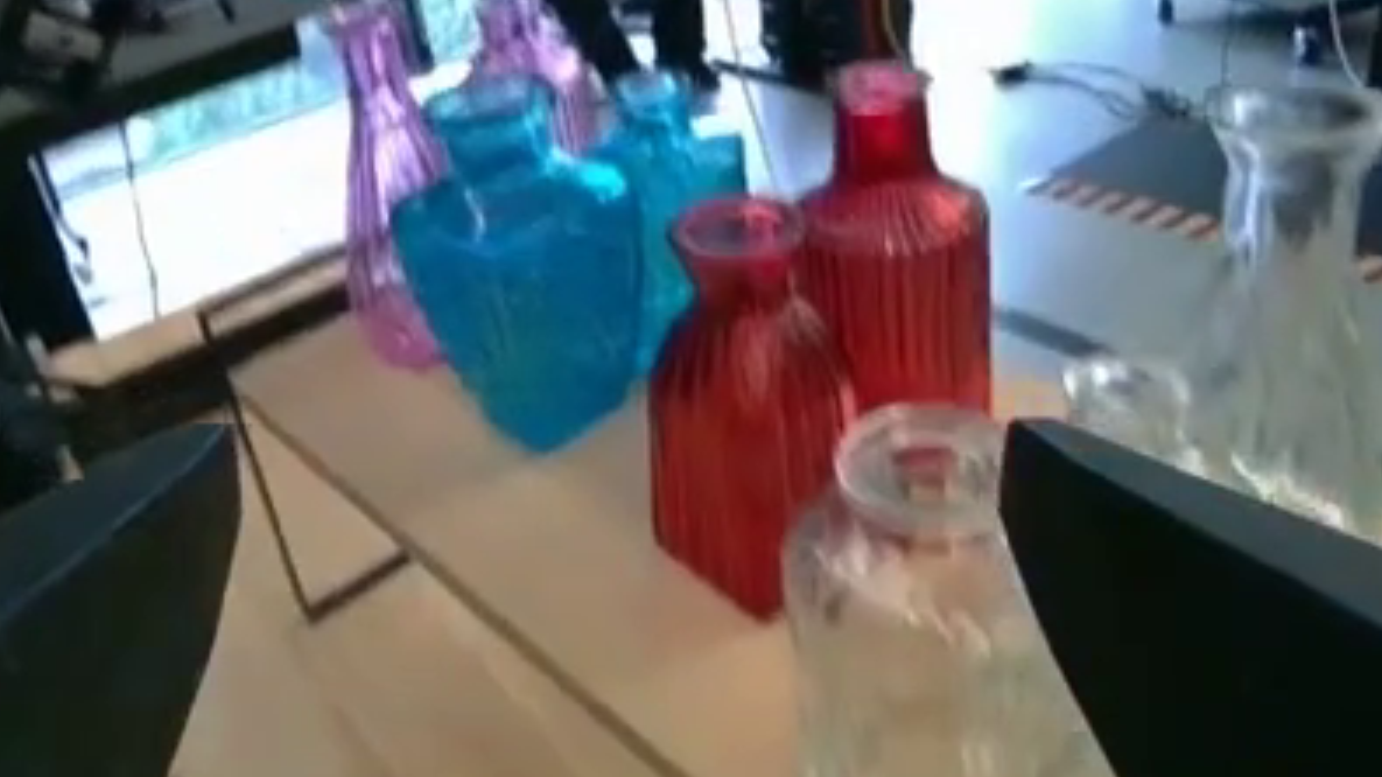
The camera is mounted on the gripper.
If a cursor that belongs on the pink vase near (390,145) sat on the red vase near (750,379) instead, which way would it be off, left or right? right
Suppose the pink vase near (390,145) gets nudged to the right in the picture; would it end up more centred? yes
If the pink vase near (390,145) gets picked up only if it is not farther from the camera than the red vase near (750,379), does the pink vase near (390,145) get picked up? no
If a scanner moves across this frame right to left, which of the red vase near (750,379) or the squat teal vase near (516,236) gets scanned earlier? the red vase
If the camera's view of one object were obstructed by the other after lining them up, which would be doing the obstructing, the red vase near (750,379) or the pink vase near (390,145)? the red vase
